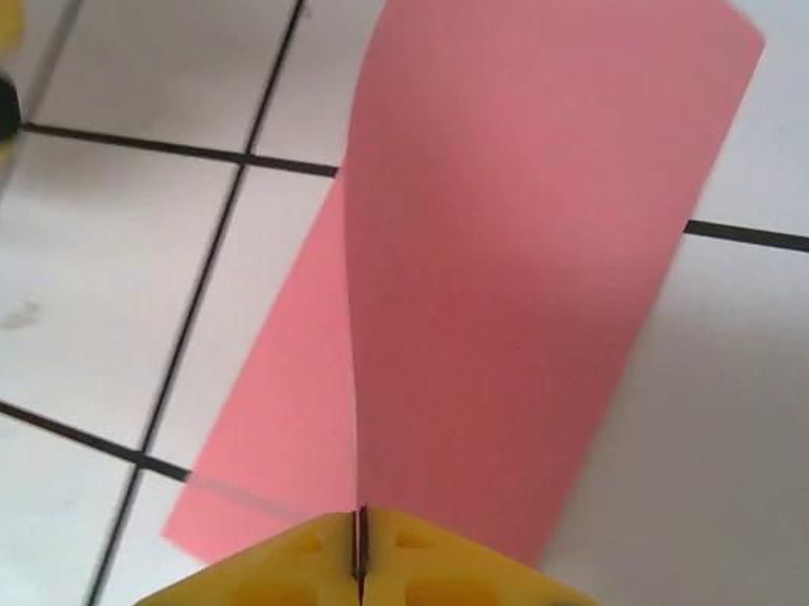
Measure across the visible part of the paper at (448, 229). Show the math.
Real span ~ 9.3 cm
Endpoints: (339, 183), (646, 312)
Span in the image = sqrt((646 - 339)**2 + (312 - 183)**2) = 333 px
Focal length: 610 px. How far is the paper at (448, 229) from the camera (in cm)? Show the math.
Distance = focal length * real span / span in the image = 610 * 9.3 / 333 = 17.0 cm
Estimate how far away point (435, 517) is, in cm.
15.3
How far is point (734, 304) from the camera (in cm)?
14.6
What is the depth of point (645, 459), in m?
0.144
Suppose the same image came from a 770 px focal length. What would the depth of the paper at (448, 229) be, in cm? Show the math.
Distance = focal length * real span / span in the image = 770 * 9.3 / 333 = 21.5 cm
